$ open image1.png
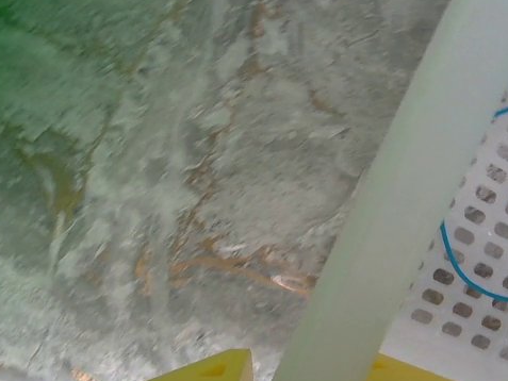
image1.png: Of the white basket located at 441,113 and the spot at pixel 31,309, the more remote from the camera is the spot at pixel 31,309.
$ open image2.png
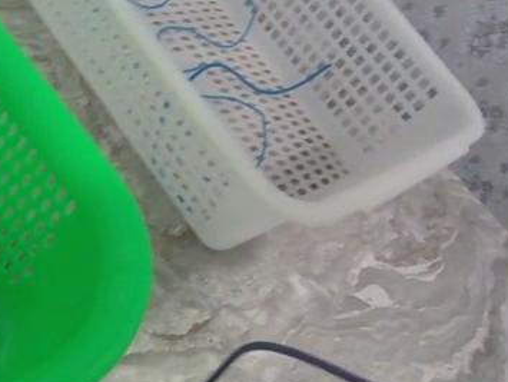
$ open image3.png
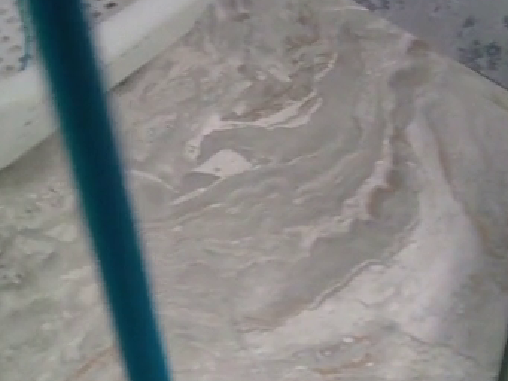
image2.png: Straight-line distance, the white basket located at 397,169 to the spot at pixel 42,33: 10.4 inches.
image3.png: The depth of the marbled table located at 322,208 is 14.6 inches.
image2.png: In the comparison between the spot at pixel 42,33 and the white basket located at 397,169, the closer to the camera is the white basket located at 397,169.
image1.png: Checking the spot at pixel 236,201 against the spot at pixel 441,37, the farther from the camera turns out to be the spot at pixel 236,201.
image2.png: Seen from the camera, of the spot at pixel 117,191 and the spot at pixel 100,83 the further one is the spot at pixel 100,83.
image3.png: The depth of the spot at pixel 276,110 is 16.1 inches.
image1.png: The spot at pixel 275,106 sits 6.1 inches from the camera.
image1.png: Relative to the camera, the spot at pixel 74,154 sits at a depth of 6.0 inches.
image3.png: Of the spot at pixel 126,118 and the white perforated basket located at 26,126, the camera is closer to the white perforated basket located at 26,126.
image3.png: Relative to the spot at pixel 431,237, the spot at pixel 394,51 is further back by 4.0 inches.
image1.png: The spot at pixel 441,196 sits 2.4 inches from the camera.
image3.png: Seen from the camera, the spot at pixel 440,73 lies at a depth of 19.3 inches.
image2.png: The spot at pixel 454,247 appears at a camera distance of 20.0 inches.
